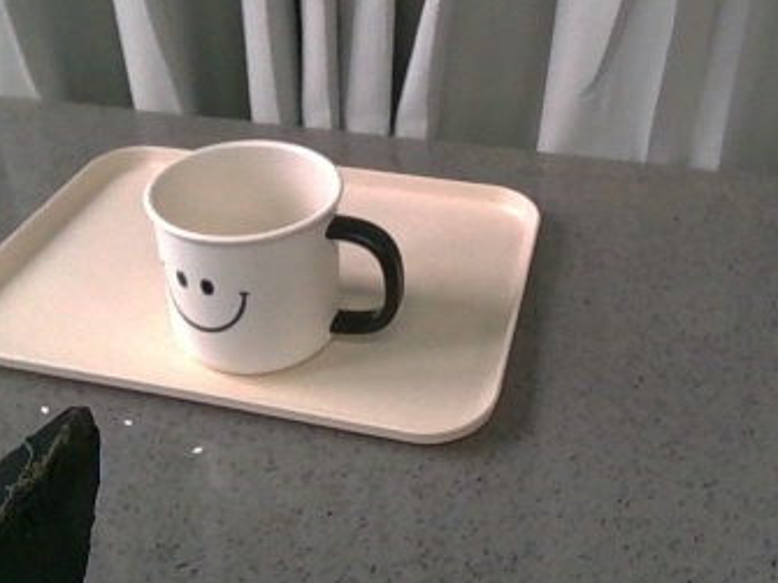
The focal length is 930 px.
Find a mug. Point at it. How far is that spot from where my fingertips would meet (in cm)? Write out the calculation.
Where the fingertips would meet: pixel (479, 439), depth ~ 10.0 cm
Mug: pixel (228, 291), depth ~ 42.7 cm
Ahead = object depth - fingertip depth = 42.7 - 10.0 = 32.7 cm
Right of the fingertips ~ -9.0 cm
Down from the fingertips ~ 0.5 cm
Straight-line distance = sqrt(ahead**2 + right**2 + down**2) = sqrt(32.7**2 + (-9.0)**2 + 0.5**2) = 33.9 cm
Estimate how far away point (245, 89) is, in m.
0.728
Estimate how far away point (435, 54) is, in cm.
64.1
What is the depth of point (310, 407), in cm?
44.5
